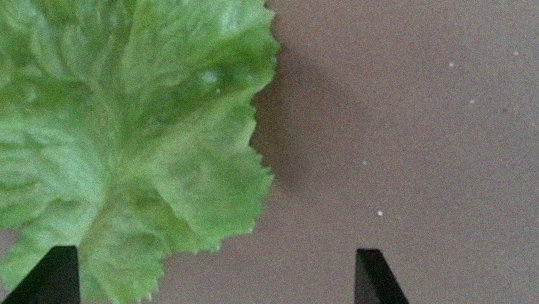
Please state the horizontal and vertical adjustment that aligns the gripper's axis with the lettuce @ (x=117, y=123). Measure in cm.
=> left by 3.8; up by 4.2
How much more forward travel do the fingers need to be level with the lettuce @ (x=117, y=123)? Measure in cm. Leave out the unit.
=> 2.0
